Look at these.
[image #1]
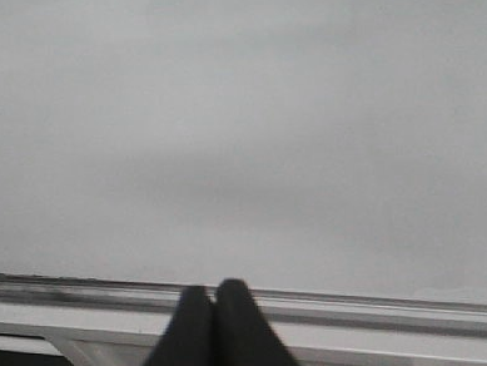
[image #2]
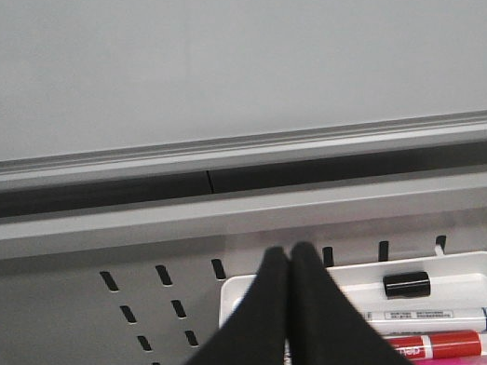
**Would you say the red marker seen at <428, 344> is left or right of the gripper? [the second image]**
right

